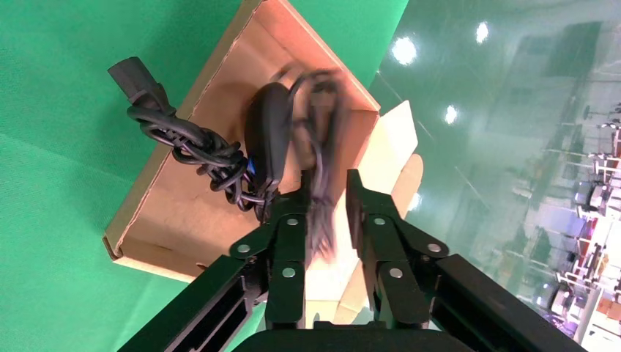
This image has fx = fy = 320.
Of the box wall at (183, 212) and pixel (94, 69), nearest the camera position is pixel (94, 69).
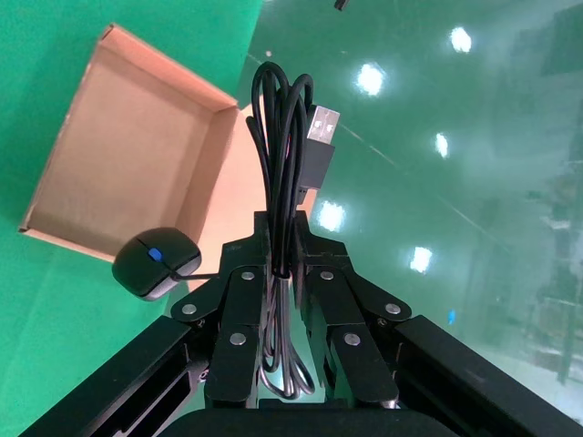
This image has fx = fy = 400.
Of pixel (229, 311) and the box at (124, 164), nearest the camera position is pixel (229, 311).
